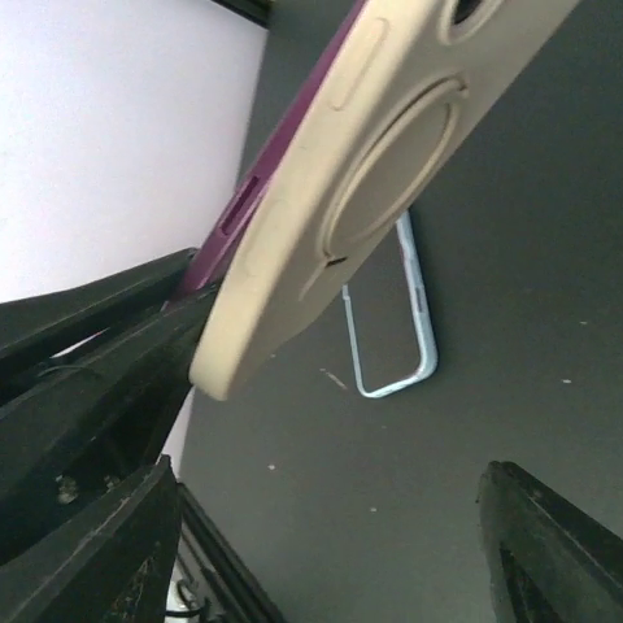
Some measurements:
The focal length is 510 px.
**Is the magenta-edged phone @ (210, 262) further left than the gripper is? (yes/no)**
Yes

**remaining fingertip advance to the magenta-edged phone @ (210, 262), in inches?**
1.9 inches

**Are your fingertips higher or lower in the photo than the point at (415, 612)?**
Higher

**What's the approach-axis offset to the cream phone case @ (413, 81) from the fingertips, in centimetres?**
4.4 centimetres

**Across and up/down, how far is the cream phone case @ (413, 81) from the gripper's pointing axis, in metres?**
0.017 metres to the right, then 0.069 metres up

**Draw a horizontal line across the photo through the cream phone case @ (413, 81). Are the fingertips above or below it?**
Below

